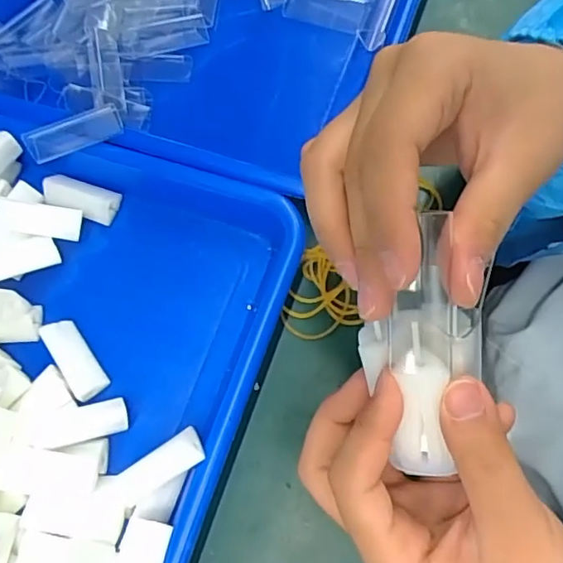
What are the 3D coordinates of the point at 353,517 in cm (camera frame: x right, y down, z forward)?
(2.5, 8.1, 19.3)

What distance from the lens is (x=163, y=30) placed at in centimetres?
37.4

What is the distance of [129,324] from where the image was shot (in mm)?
326

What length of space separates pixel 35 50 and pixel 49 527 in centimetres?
29.8

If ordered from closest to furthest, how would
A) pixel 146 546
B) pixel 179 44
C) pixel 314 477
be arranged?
pixel 314 477, pixel 146 546, pixel 179 44

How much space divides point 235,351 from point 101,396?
7.6cm

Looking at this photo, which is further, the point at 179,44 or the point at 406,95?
the point at 179,44

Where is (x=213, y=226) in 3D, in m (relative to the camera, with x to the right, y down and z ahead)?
(-0.041, -0.033, 0.338)

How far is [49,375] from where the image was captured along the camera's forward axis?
1.005 feet

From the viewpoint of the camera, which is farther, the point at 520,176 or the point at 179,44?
the point at 179,44

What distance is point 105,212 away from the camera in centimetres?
34.0

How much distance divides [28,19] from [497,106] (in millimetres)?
348

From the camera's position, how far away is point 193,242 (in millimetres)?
339

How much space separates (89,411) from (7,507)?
0.187ft

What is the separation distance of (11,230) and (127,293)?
0.074 m

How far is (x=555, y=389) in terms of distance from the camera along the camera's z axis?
1.105 feet

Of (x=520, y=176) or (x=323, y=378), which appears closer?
(x=520, y=176)

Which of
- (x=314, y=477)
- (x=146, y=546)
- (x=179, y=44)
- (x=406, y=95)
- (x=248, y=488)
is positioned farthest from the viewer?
(x=179, y=44)

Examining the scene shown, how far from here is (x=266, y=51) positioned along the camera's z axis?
39.1 cm

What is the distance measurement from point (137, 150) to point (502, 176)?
219mm

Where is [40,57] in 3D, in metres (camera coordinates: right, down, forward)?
(-0.162, -0.150, 0.375)

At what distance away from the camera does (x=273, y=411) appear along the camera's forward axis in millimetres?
302

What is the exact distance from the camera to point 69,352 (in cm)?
31.3
